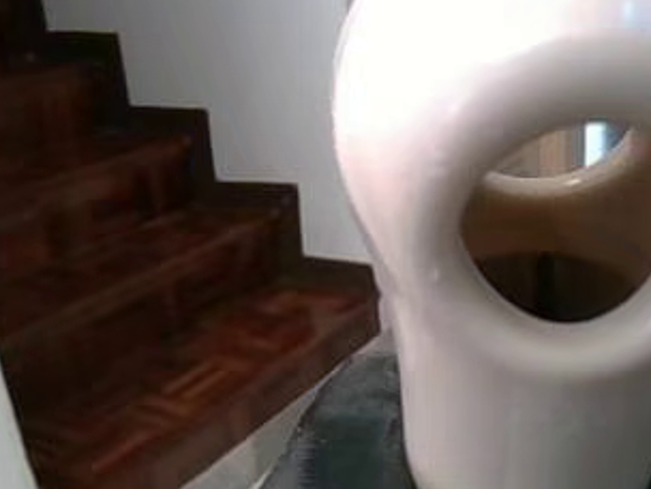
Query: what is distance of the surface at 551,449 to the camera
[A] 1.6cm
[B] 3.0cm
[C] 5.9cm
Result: C
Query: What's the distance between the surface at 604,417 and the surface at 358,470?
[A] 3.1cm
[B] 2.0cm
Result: B
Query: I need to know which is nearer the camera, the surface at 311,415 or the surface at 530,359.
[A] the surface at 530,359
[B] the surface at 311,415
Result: A
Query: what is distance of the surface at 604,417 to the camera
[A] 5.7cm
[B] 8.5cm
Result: A
